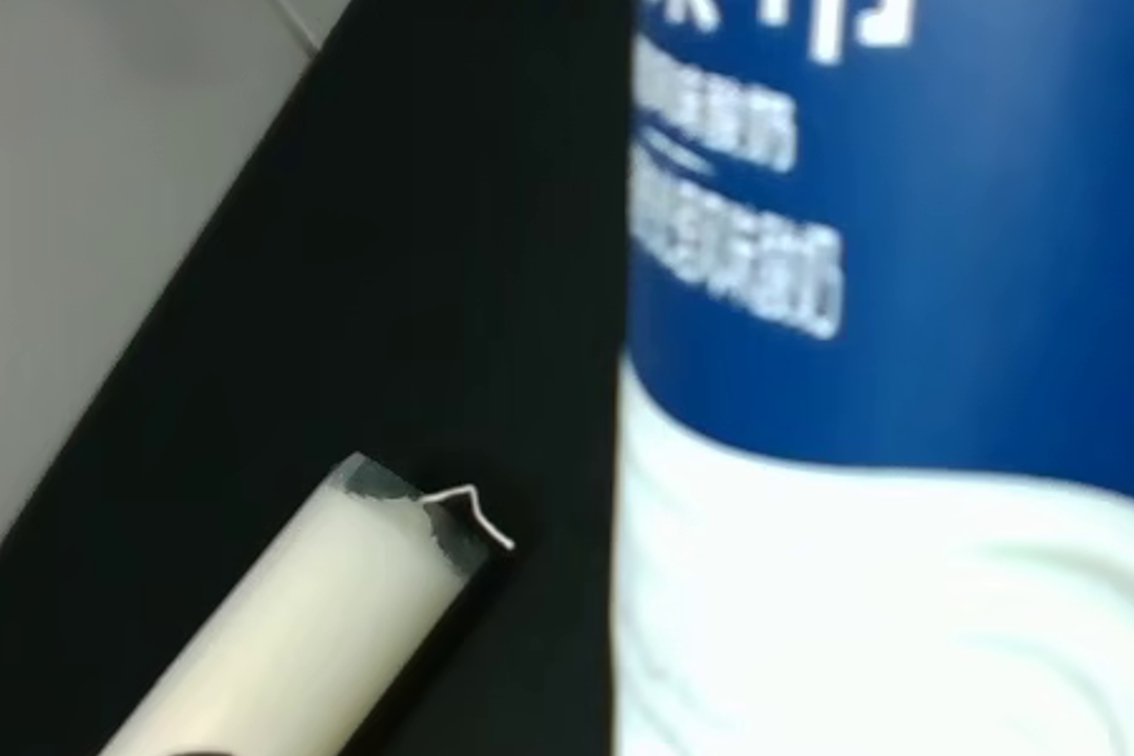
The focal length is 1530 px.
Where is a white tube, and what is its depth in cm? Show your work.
Location: (283, 641)
Opposite edges: (194, 633), (341, 752)
Apparent span = √((341 − 194)² + (752 − 633)²) = 189 px
Physical span ≈ 4.9 cm
Depth = focal length × physical span ÷ apparent span = 1530 × 4.9 ÷ 189 = 39.7 cm
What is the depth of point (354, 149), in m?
0.502
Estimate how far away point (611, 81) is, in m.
0.500
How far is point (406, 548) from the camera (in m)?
0.401
